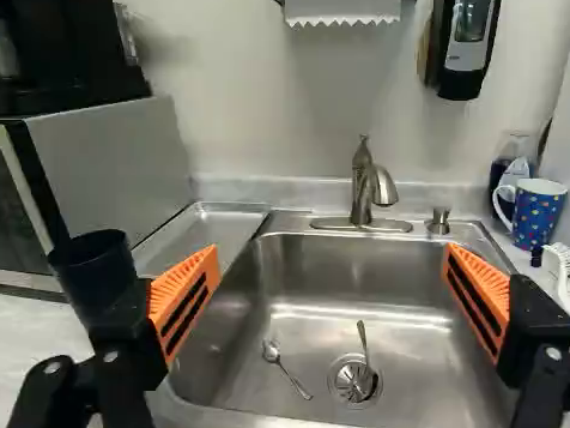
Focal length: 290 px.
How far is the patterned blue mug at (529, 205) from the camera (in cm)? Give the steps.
Physical size ≈ 15.4 cm
Edge pixels: (529, 179), (529, 249)
Size in pixels = 249 - 179 = 70 px
Distance from the camera = focal length × physical size / size in pixels = 290 × 15.4 / 70 = 63.8 cm
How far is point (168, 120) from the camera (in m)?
0.705
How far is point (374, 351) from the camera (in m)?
0.647
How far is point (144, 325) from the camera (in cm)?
11.3
